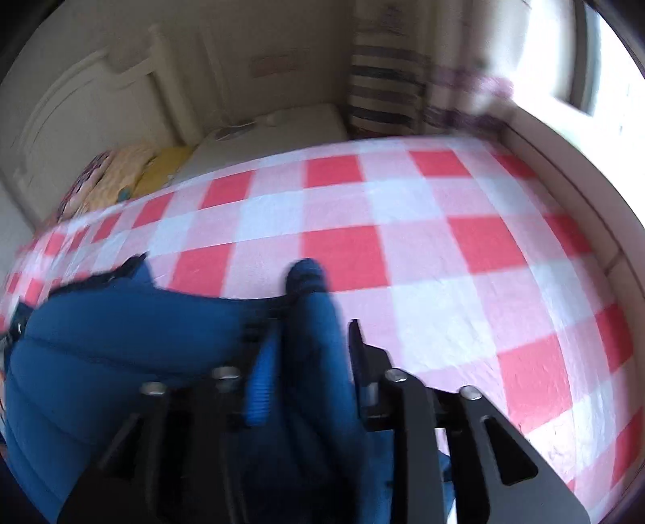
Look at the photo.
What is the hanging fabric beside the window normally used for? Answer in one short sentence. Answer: It is used to block light and give privacy.
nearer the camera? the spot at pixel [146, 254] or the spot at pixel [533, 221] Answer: the spot at pixel [533, 221]
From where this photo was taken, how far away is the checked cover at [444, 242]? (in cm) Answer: around 16.4 centimeters
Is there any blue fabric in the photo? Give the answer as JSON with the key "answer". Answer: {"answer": "yes"}
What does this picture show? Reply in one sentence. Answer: A black gripper is at a padded blue fabric item in front of a large surface covered in red, pink and white checks, with a pale headboard-like panel, curtains and a bright window behind.
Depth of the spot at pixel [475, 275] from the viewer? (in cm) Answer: around 14.4 centimeters
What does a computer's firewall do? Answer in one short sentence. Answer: It filters network traffic to block unwanted connections.
